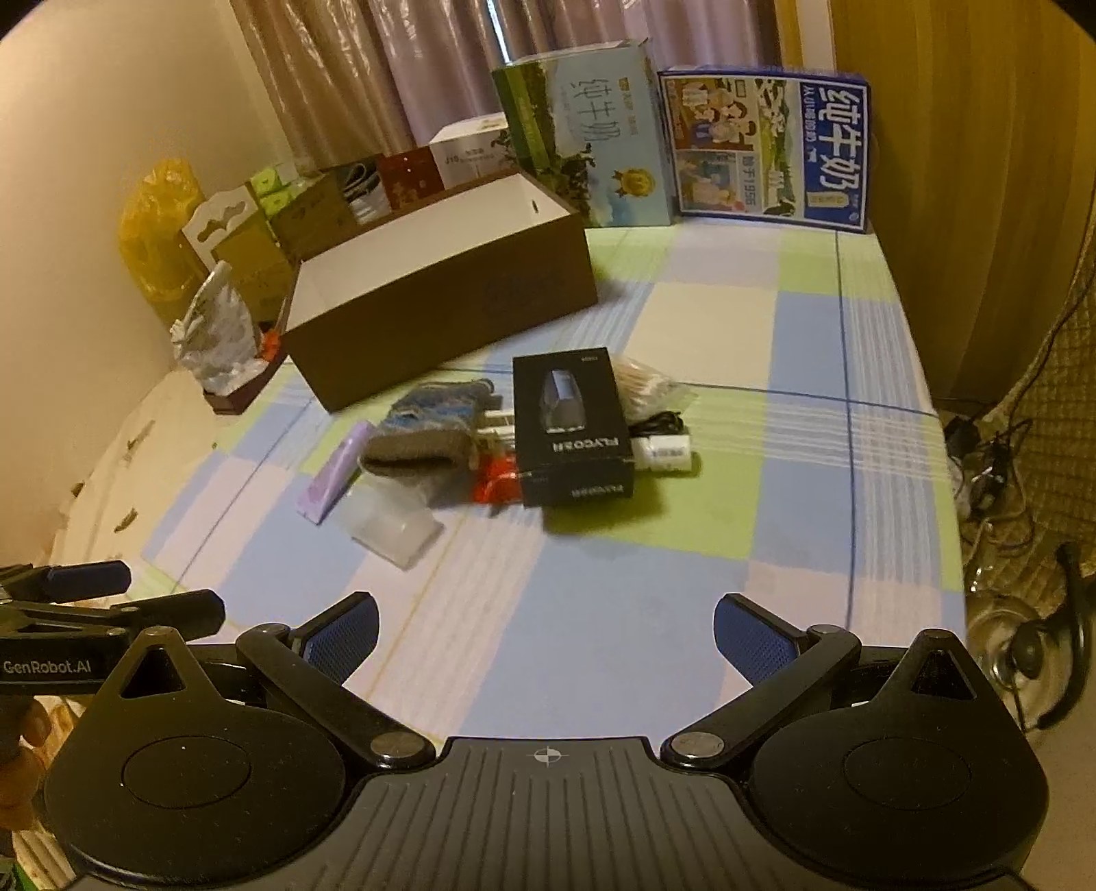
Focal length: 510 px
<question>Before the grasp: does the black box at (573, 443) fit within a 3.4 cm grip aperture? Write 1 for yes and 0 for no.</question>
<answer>0</answer>
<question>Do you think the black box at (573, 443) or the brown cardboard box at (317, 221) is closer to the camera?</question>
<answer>black box</answer>
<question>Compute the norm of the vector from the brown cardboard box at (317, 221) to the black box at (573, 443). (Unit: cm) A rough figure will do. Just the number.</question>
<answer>136</answer>
